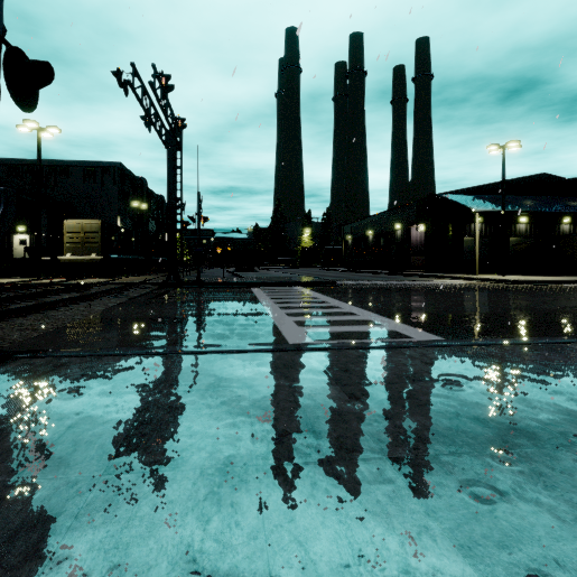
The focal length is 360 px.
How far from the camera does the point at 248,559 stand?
143cm

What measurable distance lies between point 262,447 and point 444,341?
147 inches

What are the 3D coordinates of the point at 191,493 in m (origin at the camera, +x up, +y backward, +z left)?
(-0.99, -1.80, 0.48)

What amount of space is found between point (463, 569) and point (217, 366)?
2.84 metres

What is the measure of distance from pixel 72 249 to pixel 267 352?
25.2 metres

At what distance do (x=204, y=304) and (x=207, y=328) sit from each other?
448cm

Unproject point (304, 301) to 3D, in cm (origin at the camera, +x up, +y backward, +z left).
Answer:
(-44, -1264, -51)

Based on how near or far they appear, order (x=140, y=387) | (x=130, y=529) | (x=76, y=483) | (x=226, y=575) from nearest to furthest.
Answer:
(x=226, y=575), (x=130, y=529), (x=76, y=483), (x=140, y=387)

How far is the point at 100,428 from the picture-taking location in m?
2.44

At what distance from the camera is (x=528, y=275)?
35831 mm

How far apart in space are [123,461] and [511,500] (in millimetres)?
1997

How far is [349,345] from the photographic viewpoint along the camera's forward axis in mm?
4835

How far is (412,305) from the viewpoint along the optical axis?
11.8m

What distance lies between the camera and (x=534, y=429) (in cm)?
257

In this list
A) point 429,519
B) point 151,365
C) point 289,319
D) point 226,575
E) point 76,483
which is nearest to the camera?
point 226,575

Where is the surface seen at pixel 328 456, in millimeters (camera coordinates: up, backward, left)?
(-963, -2164, -225)

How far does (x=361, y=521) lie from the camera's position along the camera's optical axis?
65.0 inches

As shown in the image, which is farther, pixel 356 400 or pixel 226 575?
pixel 356 400

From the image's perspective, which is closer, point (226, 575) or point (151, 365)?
point (226, 575)

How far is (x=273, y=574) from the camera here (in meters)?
1.37

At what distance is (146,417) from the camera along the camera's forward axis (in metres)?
2.63

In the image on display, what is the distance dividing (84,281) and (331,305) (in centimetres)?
1554

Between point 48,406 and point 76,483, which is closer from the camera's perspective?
point 76,483
